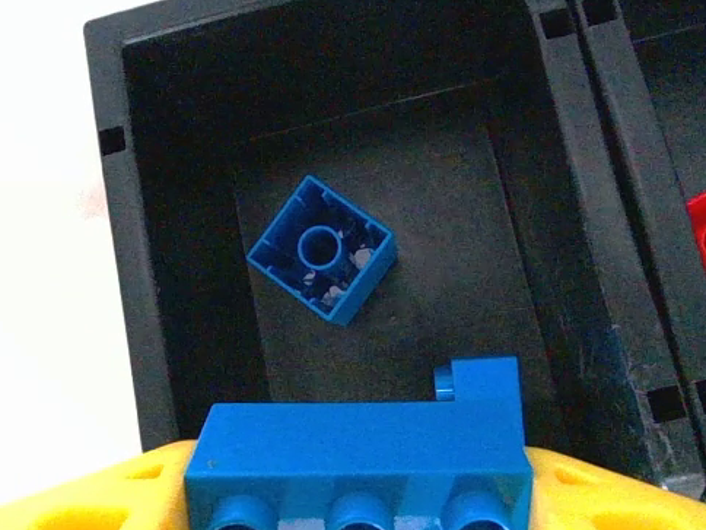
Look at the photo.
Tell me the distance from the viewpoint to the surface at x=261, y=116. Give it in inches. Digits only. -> 8.0
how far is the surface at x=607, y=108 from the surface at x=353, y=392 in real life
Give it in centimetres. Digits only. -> 12.3
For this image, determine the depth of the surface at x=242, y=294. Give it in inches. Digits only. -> 7.9
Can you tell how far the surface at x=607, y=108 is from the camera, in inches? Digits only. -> 5.1
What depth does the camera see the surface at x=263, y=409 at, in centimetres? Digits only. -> 9.0
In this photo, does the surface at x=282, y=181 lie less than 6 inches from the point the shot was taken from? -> no
